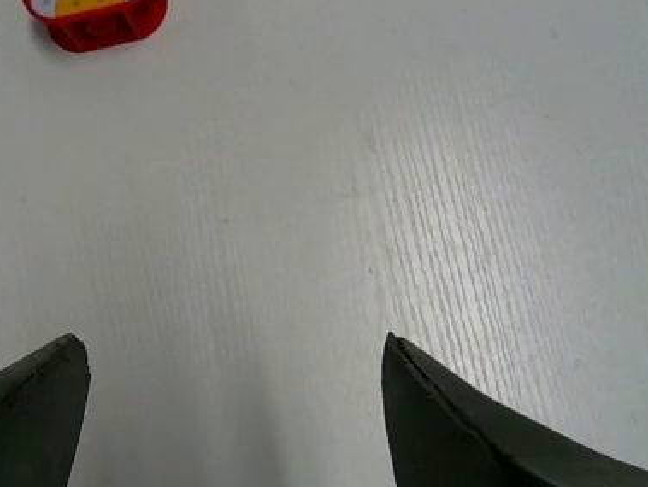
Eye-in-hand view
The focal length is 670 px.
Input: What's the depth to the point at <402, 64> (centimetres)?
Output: Its depth is about 33.2 centimetres.
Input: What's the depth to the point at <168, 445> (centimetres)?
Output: Its depth is about 30.0 centimetres.
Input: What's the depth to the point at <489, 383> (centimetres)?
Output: Its depth is about 30.5 centimetres.
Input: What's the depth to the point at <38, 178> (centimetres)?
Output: Its depth is about 32.3 centimetres.
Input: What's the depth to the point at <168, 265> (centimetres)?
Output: Its depth is about 31.5 centimetres.
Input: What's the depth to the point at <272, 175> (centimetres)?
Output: Its depth is about 32.2 centimetres.
